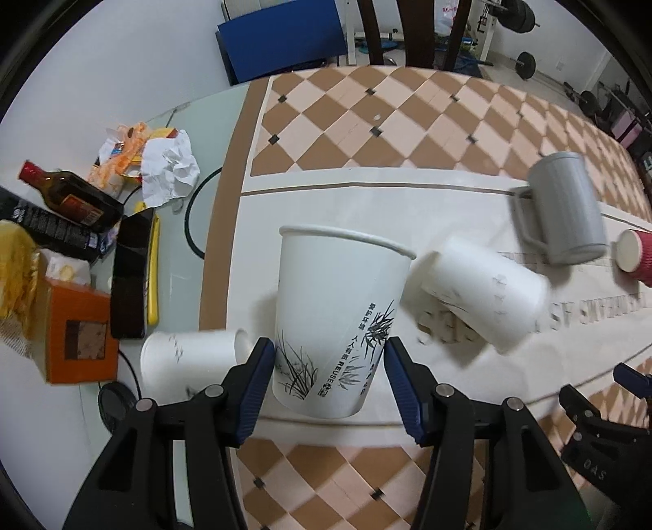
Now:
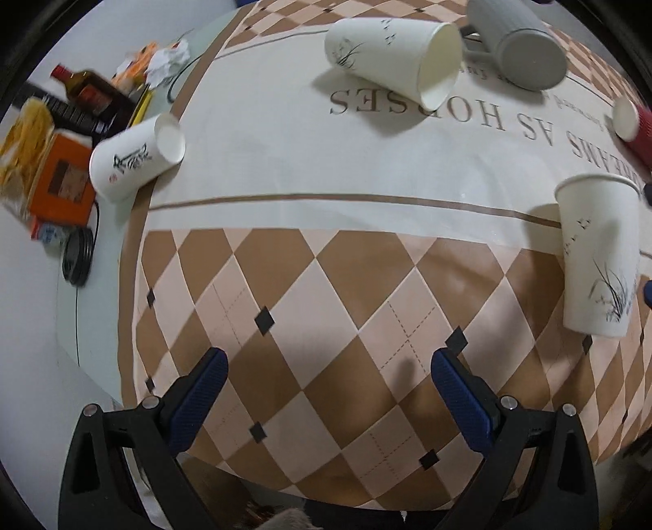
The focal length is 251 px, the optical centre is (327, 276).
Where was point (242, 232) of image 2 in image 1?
[354, 450]
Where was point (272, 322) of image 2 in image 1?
[384, 494]
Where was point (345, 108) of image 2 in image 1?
[430, 337]
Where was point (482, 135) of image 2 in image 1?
[524, 346]
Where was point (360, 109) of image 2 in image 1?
[444, 340]
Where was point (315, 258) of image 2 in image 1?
[413, 460]
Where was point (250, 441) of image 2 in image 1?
out of view
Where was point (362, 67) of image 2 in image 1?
[460, 315]
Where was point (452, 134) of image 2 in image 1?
[506, 353]
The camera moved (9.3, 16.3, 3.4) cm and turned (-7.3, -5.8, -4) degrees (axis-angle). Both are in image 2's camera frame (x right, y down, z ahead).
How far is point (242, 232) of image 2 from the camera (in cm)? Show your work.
Match in image 1: (354, 450)
Lens distortion: too large to triangulate
Estimated depth ≈ 16.5 cm
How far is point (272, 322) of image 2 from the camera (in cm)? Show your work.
Match in image 1: (384, 494)
Lens distortion: too large to triangulate
Estimated depth ≈ 15.3 cm
